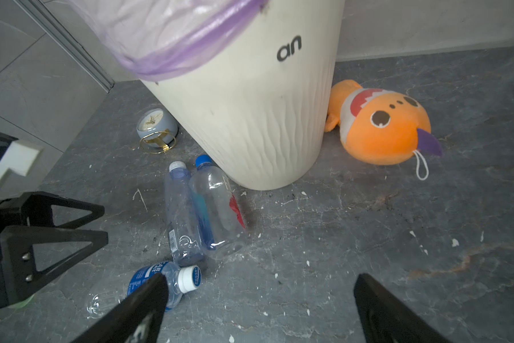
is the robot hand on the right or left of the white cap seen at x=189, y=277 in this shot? right
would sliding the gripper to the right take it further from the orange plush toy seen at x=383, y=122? no
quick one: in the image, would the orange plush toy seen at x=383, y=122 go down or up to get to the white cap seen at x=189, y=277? down
